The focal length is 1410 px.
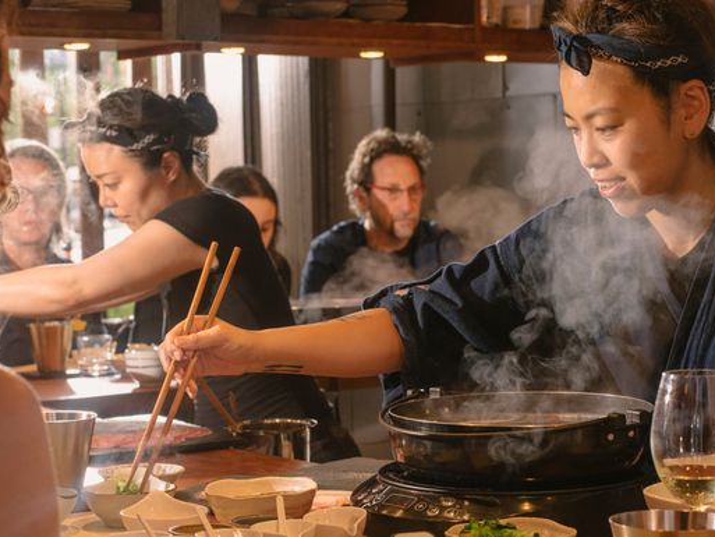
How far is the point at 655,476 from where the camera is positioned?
7.51ft

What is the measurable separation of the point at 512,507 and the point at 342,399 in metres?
4.29

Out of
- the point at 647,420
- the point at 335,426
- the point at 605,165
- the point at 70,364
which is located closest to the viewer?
the point at 647,420

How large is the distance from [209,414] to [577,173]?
2.02m

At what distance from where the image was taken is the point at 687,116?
8.11ft

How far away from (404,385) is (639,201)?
598 mm

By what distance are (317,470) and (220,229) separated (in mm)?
1399

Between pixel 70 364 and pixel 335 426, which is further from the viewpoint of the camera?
pixel 70 364

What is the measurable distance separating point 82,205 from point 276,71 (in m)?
1.50

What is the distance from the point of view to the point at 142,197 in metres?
4.07

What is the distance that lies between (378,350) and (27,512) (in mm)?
1572

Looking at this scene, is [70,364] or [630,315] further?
[70,364]

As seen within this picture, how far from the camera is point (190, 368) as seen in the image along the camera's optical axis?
8.14 feet

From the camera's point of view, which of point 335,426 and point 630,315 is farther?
point 335,426

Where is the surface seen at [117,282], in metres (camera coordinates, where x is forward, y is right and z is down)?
(3.87, -0.66, 0.04)

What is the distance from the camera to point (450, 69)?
304 inches

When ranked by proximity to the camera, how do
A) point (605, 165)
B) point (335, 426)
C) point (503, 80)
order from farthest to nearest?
1. point (503, 80)
2. point (335, 426)
3. point (605, 165)

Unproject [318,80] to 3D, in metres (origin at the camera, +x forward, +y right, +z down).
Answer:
(7.80, -0.22, -1.04)

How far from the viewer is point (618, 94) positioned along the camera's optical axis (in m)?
2.45

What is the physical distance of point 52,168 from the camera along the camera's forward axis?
5.74m

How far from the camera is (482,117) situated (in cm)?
754

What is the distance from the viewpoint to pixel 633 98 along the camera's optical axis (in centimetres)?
245

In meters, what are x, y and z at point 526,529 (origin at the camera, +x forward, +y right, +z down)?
(1.90, 0.23, 0.35)
